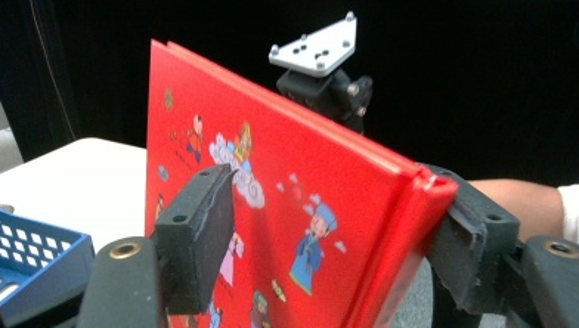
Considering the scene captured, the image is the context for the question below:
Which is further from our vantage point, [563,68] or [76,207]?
[563,68]

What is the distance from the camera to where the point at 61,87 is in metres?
1.338

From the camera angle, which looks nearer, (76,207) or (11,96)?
(76,207)

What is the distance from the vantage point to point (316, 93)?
0.716 ft

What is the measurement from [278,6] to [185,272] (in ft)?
4.221

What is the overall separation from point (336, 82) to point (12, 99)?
1.491 m

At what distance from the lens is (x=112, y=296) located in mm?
54

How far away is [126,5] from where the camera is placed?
1325mm

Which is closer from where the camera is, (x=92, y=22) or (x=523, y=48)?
(x=523, y=48)

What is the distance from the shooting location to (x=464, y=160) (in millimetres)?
1291

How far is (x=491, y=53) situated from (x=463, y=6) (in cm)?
19.3

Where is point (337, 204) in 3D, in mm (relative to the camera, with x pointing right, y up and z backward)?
(12, -10, -81)

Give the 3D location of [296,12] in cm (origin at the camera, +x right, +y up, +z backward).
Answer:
(2.5, 56.8, -119.7)

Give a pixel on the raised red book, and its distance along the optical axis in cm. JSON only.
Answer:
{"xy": [288, 210], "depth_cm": 9.5}

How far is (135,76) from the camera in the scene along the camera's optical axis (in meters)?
1.467

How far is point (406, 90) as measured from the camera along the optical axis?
48.30 inches

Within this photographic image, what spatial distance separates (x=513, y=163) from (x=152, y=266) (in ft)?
4.933

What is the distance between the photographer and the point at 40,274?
0.820 ft
